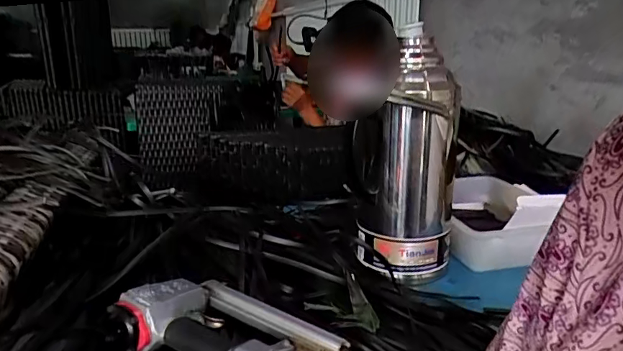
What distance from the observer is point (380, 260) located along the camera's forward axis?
2.348 ft

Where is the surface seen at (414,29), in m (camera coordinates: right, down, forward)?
(0.148, -0.211, 0.669)

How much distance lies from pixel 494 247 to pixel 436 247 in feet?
0.346

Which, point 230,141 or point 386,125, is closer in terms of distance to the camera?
point 386,125

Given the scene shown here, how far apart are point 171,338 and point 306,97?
1.013 meters

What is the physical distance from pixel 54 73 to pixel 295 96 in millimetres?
1587

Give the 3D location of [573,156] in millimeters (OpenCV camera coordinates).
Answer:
(668, -49, 1182)

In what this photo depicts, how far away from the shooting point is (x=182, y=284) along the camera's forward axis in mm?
575

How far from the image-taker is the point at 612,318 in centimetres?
18.8

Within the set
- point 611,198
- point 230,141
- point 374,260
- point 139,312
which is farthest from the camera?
point 230,141

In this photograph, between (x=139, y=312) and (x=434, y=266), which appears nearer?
(x=139, y=312)

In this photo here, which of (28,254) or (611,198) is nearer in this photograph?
(611,198)

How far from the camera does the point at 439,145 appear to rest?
66.7 centimetres

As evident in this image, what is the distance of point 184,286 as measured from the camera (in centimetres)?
57.5

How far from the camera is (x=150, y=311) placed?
0.512 m

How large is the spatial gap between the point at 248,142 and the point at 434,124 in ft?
1.863

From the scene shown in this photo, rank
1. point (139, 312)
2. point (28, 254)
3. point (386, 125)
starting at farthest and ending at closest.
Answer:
point (386, 125) → point (28, 254) → point (139, 312)

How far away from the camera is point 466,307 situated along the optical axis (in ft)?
2.094

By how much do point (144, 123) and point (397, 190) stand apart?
1.192 m

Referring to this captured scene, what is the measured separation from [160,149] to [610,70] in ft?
4.402

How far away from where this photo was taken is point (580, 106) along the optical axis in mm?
1192

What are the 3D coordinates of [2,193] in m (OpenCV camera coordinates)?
(-0.451, 0.026, 0.677)

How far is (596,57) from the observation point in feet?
3.904
